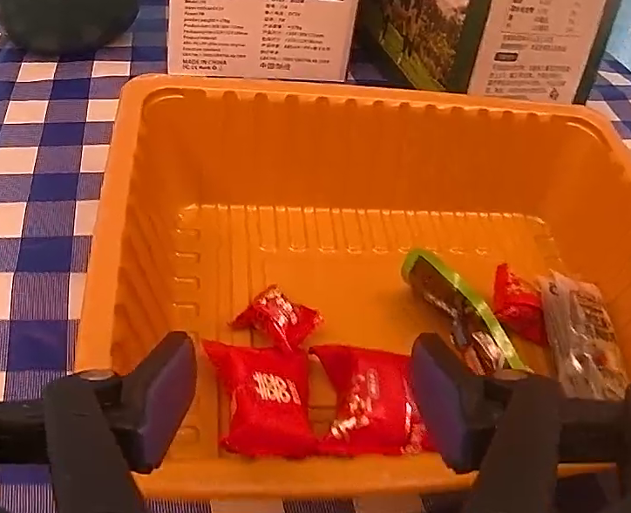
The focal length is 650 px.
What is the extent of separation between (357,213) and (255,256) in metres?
0.066

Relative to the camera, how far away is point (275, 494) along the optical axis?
0.183 metres

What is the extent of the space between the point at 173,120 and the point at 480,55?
0.202 metres

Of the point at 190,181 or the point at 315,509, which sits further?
the point at 190,181

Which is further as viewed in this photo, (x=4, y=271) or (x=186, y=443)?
(x=4, y=271)

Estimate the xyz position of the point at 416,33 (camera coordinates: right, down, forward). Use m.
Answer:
(0.070, -0.152, 0.426)

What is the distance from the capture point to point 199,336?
289mm

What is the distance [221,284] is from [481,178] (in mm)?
159

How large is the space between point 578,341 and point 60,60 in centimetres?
39.4

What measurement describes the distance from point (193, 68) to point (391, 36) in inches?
5.84

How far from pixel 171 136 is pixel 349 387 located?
15.5cm

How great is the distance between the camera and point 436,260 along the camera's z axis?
29.2cm

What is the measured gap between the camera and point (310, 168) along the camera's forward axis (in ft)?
1.125

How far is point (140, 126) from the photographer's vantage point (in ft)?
0.948

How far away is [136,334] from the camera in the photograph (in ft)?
0.778

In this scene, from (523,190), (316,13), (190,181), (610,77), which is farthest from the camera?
(610,77)

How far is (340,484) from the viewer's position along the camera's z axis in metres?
0.187

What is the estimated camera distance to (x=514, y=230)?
37.1 cm

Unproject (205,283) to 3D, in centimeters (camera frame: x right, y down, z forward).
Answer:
(-5.3, 1.3, 31.1)

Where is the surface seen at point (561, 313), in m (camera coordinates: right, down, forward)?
(0.118, 0.029, 0.296)

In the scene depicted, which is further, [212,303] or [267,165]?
[267,165]

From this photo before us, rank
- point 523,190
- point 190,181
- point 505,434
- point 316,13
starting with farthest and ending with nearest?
point 316,13, point 523,190, point 190,181, point 505,434

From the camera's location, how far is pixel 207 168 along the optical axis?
0.334m
